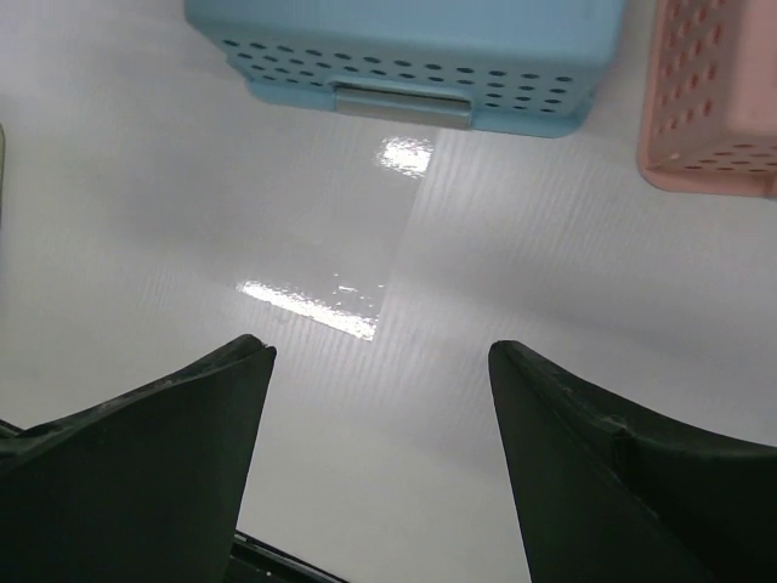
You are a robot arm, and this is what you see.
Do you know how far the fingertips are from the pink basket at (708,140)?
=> 161 mm
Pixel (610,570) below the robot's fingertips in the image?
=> yes
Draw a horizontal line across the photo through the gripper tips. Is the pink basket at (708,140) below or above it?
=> above
